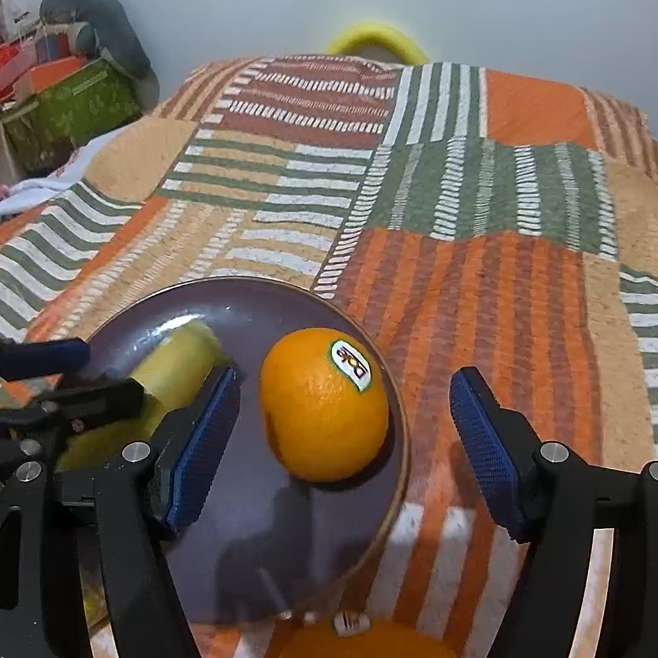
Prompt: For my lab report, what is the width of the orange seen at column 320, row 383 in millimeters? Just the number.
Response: 50

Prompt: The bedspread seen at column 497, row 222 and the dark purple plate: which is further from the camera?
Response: bedspread

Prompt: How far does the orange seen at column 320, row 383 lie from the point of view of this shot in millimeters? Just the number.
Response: 140

